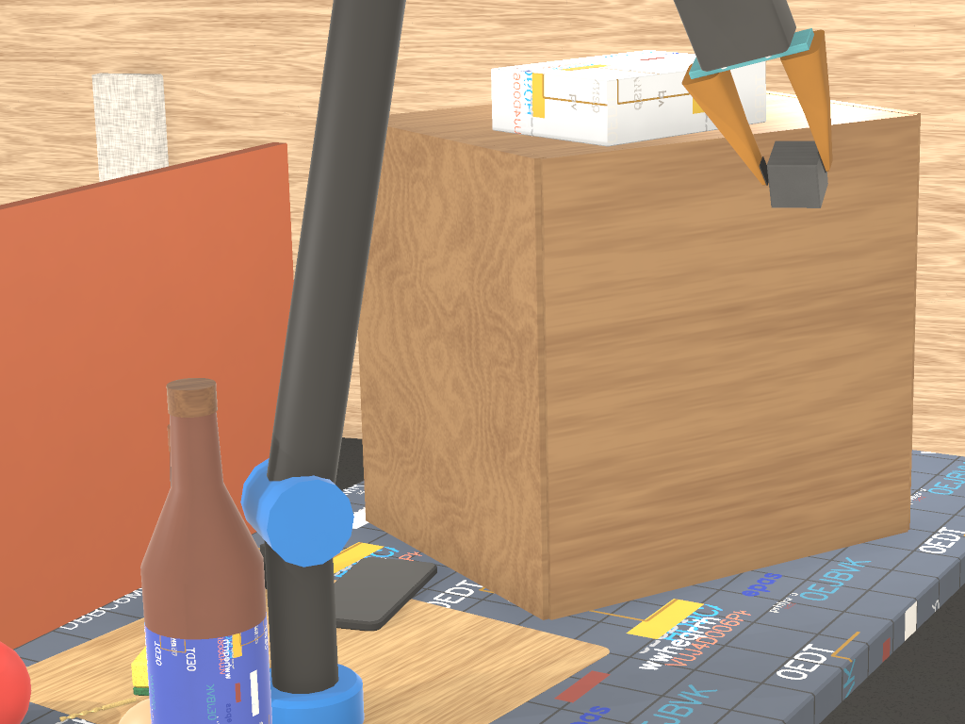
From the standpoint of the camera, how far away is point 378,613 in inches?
67.07

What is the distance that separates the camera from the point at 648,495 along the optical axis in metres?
1.728

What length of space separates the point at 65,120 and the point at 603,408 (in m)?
3.051

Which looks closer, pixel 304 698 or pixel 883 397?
pixel 304 698

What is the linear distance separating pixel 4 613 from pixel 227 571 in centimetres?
93.7

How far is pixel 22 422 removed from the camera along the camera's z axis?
213.2cm

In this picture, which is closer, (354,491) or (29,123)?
(354,491)

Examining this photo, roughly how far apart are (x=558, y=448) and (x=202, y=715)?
472mm

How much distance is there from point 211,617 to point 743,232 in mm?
644

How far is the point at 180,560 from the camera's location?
4.169ft

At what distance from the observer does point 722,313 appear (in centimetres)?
173.0

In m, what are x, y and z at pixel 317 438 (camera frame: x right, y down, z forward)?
(-0.114, 0.053, 1.440)

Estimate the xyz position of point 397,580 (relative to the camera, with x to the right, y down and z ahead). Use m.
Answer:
(-0.072, 0.185, 1.778)

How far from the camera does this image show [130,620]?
1.725 metres

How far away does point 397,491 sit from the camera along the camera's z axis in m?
1.895

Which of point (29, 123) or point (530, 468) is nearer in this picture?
point (530, 468)

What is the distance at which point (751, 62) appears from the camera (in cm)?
150.3
